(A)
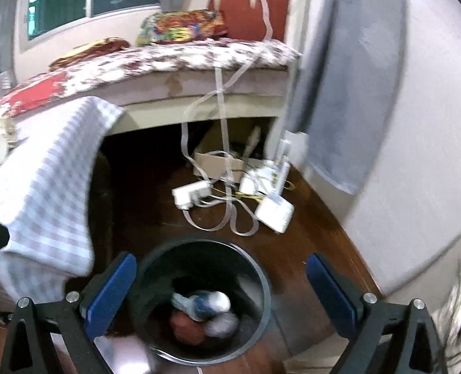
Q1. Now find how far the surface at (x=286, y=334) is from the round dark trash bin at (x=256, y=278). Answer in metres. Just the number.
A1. 0.282

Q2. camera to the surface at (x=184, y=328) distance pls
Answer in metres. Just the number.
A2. 0.396

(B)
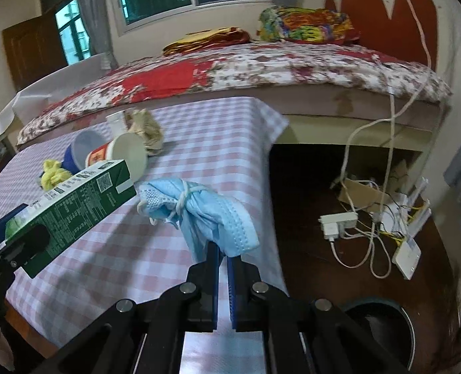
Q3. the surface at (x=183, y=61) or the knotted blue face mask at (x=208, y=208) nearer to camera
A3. knotted blue face mask at (x=208, y=208)

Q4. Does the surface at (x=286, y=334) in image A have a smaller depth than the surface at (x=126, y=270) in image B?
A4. No.

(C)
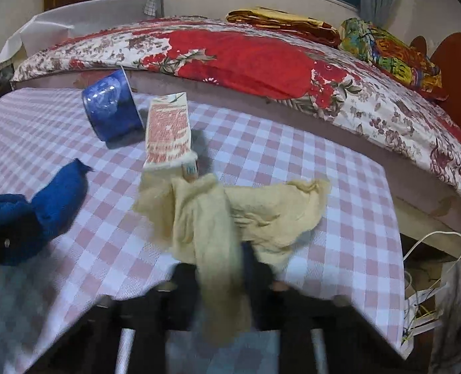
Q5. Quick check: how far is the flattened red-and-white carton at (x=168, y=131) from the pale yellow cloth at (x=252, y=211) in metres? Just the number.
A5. 0.084

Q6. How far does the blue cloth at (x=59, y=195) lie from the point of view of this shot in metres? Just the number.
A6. 0.135

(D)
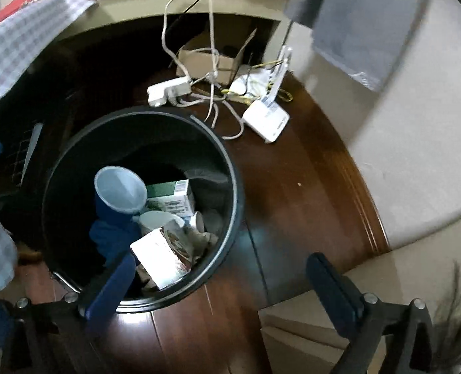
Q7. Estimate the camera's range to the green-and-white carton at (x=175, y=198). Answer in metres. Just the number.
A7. 0.321

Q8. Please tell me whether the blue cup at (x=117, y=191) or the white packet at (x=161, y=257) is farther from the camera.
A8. blue cup

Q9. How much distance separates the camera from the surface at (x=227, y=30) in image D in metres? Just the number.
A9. 0.650

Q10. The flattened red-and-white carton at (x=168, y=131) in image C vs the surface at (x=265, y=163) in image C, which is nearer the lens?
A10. flattened red-and-white carton at (x=168, y=131) in image C

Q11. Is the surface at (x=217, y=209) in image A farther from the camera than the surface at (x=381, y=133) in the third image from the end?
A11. Yes.

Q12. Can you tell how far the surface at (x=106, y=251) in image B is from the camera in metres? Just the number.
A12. 0.186

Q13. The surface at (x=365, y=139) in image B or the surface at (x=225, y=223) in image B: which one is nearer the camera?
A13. surface at (x=225, y=223) in image B

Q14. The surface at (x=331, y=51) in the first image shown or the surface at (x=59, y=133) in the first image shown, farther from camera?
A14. surface at (x=331, y=51) in the first image shown

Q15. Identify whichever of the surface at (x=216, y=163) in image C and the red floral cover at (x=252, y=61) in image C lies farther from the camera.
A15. red floral cover at (x=252, y=61) in image C

